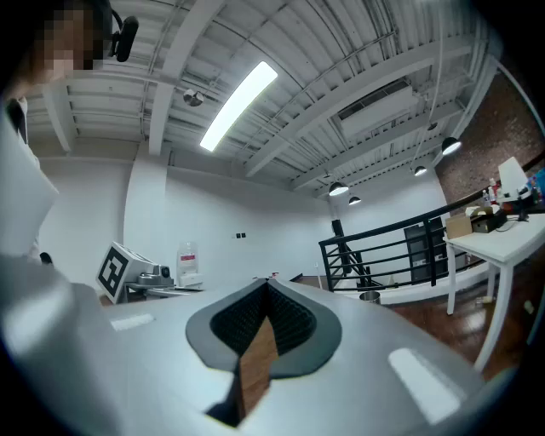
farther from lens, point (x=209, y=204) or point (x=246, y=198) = point (x=246, y=198)
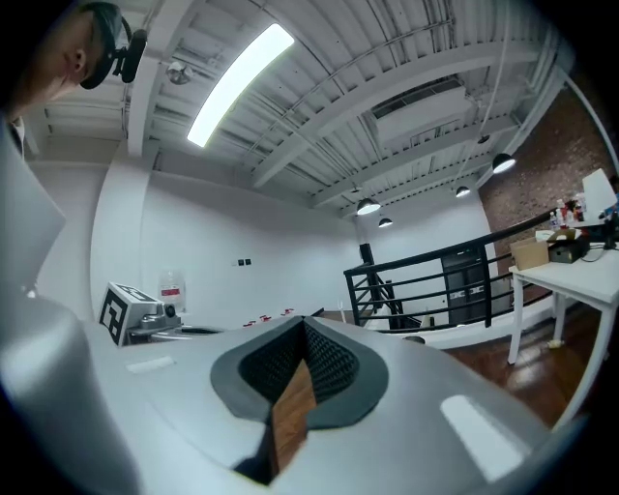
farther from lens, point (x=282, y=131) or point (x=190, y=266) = point (x=282, y=131)
